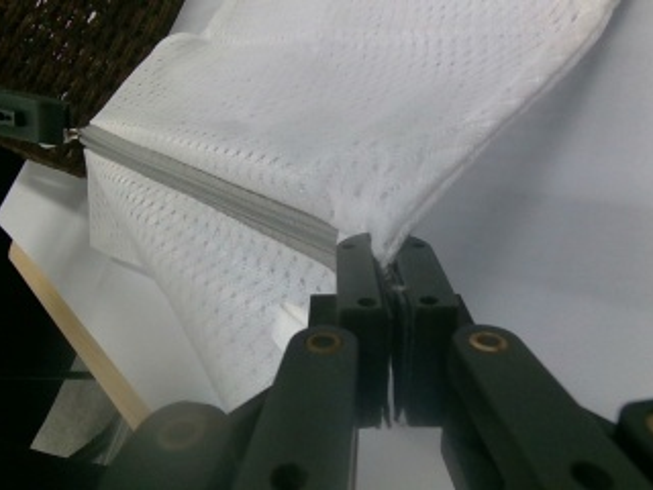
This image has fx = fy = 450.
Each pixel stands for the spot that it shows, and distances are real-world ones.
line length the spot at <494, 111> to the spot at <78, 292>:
34.3 cm
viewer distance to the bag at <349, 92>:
22.1 cm
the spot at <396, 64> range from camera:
21.1 cm
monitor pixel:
not found
